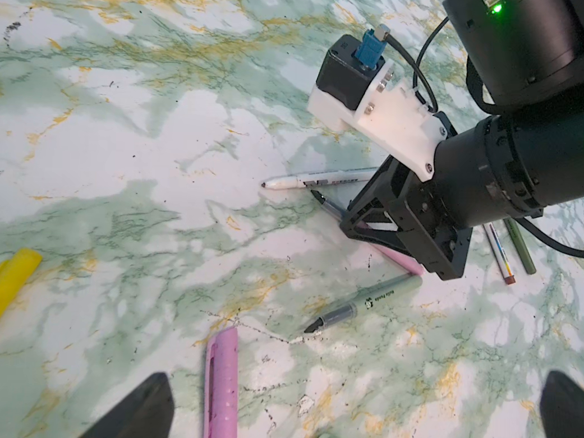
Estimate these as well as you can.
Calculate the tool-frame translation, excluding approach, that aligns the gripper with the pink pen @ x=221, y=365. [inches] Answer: It's 2.8 in left and 3.7 in down in the gripper's frame.
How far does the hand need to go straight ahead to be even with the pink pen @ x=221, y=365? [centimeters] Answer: Around 8.2 cm to go.
